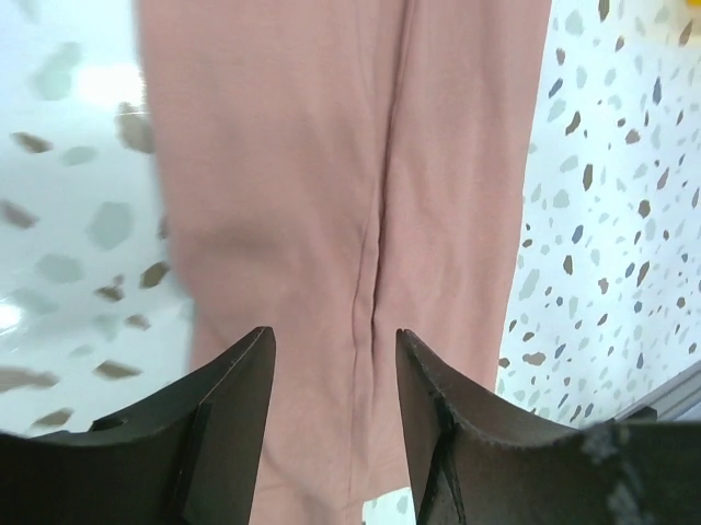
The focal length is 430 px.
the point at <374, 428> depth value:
27.0 centimetres.
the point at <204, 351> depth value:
21.1 centimetres.
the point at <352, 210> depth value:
23.0 centimetres.
